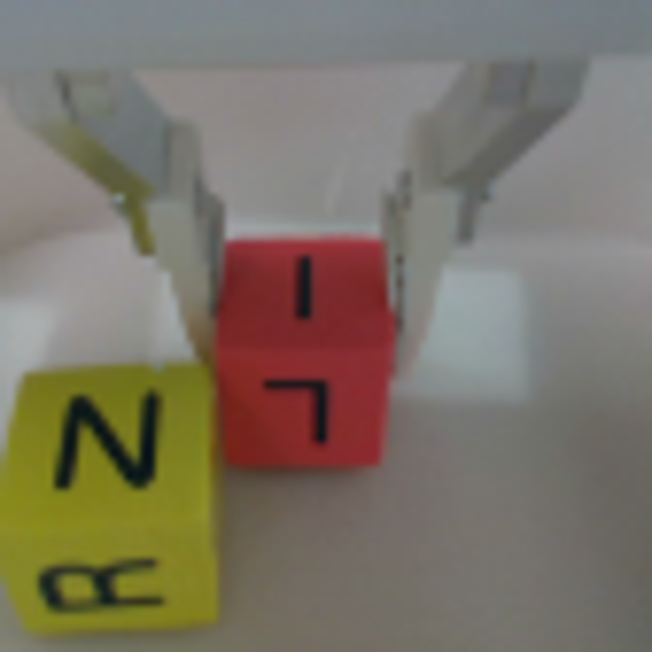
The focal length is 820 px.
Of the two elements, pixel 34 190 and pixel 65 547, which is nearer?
pixel 65 547

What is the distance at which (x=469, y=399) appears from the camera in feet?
0.62

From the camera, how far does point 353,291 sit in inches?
6.62

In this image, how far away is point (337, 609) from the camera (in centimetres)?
15.1

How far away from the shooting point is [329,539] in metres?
0.16

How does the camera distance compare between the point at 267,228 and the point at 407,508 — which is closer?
the point at 407,508

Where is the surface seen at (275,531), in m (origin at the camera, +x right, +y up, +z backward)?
(-0.012, -0.041, -0.162)

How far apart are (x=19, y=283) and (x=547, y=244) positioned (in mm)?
140

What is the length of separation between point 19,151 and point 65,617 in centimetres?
12.1

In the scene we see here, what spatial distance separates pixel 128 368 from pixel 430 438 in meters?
0.07

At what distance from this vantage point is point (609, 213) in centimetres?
22.8

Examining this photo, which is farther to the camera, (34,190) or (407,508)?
(34,190)

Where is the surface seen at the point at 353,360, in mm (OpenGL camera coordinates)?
(4, -7, -159)

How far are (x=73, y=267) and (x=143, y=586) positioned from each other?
4.12 inches

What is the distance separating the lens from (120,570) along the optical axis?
5.06 inches

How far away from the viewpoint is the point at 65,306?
0.663ft

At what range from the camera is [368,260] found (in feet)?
0.57

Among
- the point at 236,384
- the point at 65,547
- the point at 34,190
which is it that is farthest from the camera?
the point at 34,190

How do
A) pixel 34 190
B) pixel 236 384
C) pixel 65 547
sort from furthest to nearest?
pixel 34 190 → pixel 236 384 → pixel 65 547

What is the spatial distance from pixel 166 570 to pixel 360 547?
4.4cm

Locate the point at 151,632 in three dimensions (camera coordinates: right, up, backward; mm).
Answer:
(-32, -54, -144)

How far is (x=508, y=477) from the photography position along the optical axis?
174mm

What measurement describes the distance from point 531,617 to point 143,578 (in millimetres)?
72
